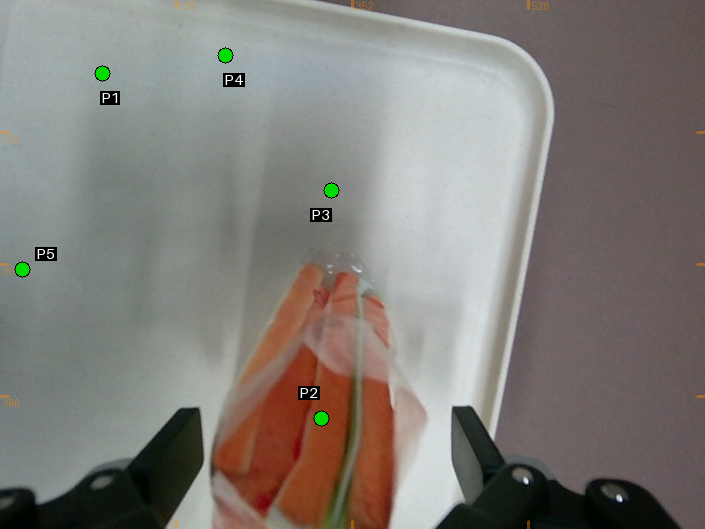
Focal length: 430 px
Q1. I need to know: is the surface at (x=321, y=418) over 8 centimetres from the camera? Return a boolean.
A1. True

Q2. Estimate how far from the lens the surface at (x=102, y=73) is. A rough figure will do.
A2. 19 centimetres

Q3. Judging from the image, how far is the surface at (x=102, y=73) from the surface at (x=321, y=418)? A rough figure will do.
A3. 18 centimetres

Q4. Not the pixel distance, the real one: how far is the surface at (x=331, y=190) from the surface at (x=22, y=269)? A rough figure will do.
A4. 15 centimetres

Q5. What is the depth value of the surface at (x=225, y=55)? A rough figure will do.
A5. 19 centimetres

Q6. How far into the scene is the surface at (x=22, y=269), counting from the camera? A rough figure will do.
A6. 19 centimetres

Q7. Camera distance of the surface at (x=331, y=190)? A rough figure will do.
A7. 20 centimetres

